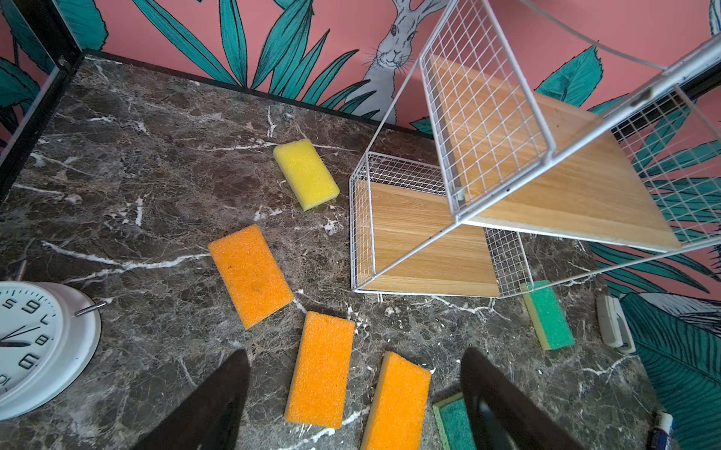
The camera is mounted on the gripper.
Which way must you shift to be aligned with the orange sponge at (256, 285): left or right?
left
How far forward, along the gripper's axis, is the orange sponge at (256, 285) from the tips of the jaws? Answer in cm. Number only.
20.0
